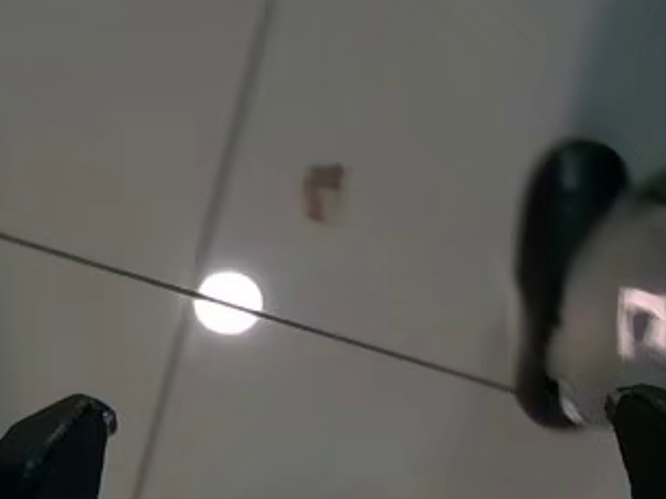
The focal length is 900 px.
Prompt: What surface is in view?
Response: It is a smooth, pale tiled surface, probably a floor, with dark lines between the tiles.

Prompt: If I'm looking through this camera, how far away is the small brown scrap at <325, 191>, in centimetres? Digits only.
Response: 61.7

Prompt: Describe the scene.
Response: The camera looks at a pale, glossy tiled surface with a bright round reflection where two dark lines cross. A small brown scrap or mark is near the middle, and a blurry object with a dark curved part and a shiny pale part is on the right. Dark gripper tips show at the lower left and lower right corners.

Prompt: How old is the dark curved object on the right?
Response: Its age can't be told from the photo.

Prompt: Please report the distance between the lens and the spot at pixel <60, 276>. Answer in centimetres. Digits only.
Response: 63.4

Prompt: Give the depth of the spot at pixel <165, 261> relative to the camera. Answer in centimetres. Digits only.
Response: 62.8

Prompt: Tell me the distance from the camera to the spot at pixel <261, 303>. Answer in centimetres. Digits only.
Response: 63.6

